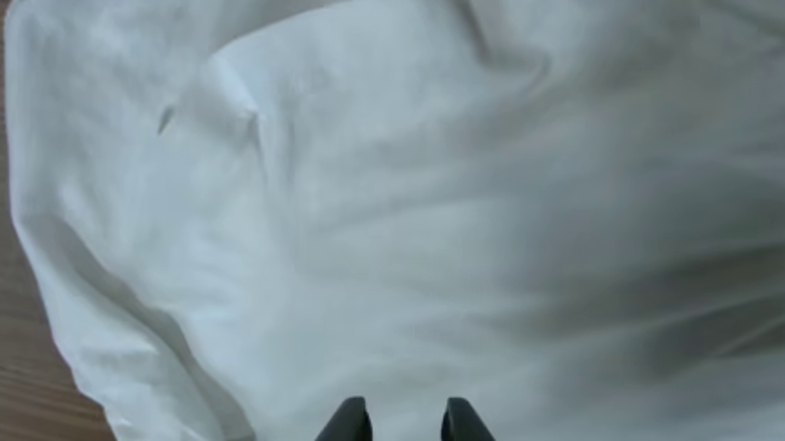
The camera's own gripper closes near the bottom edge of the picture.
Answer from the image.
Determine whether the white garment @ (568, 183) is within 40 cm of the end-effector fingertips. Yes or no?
yes
